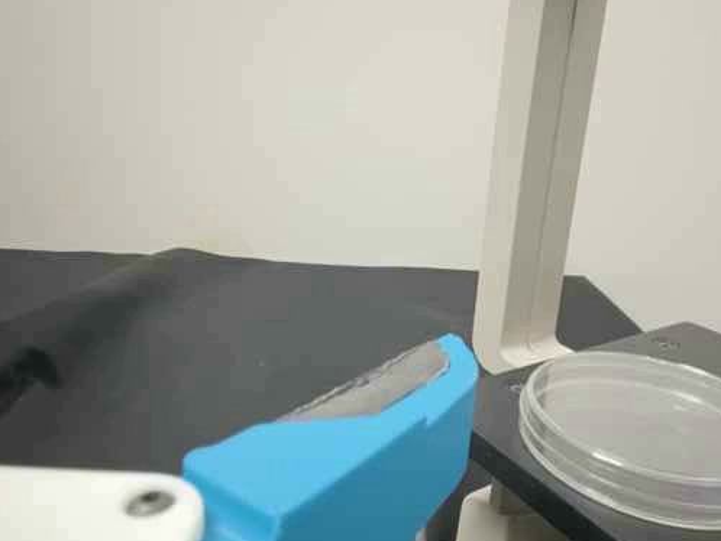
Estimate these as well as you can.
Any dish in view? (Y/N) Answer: Y
